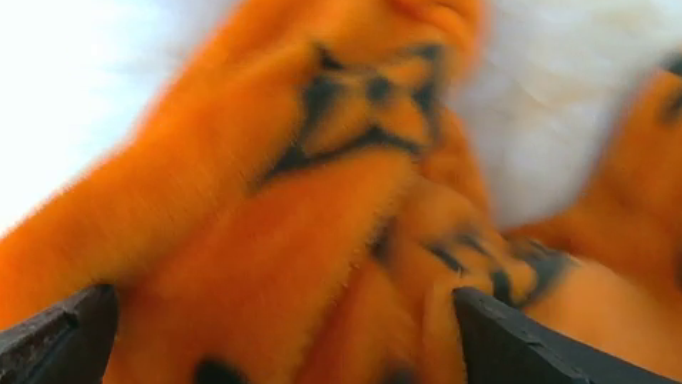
left or right for the plump white fabric pillow at <19, 7> Left
Would moving the gripper 30 cm in its pointing direction leave it still before the plump white fabric pillow at <19, 7>? (Y/N) N
